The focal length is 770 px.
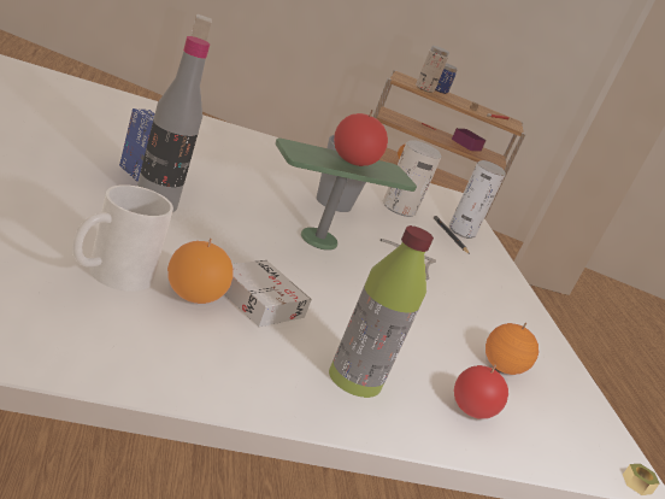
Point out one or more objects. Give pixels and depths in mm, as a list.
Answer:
- bottle (382, 317): 781 mm
- can (476, 199): 1343 mm
- box (266, 294): 890 mm
- nut (641, 479): 836 mm

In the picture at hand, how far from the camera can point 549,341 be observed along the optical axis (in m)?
1.113

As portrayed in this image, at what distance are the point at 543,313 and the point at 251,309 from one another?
0.530 meters

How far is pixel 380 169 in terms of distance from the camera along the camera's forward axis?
1.119 m

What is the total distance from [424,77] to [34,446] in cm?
175.3

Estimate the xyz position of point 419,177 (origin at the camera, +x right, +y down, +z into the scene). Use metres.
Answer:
(0.152, -0.124, 1.333)

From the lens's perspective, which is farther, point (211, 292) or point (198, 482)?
point (198, 482)

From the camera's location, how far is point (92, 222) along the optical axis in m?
0.800

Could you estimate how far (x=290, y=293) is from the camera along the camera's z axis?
912 millimetres

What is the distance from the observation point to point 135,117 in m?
1.098

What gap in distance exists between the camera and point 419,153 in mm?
1316

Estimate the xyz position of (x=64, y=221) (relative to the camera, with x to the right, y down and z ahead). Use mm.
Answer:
(-326, -34, 940)

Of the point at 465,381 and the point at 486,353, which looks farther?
the point at 486,353

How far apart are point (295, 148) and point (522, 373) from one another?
1.406 feet

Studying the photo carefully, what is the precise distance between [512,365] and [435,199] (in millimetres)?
615

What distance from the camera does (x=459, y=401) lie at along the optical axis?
2.784ft

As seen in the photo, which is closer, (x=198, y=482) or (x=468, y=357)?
(x=468, y=357)

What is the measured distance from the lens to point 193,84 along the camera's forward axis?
990 mm
